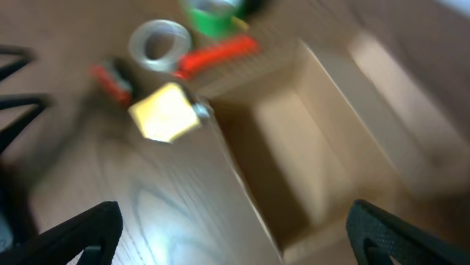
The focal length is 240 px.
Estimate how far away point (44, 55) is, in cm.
45.7
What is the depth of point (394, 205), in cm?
29.2
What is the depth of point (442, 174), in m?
0.294
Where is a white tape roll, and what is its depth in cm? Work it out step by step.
Pixel: (156, 26)
Opposite edges: (143, 67), (174, 22)
Apparent span = √((174 − 143)² + (67 − 22)²) = 55 px
Physical span ≈ 9.5 cm
Distance = focal length × physical span / apparent span = 240 × 9.5 / 55 = 41.5 cm
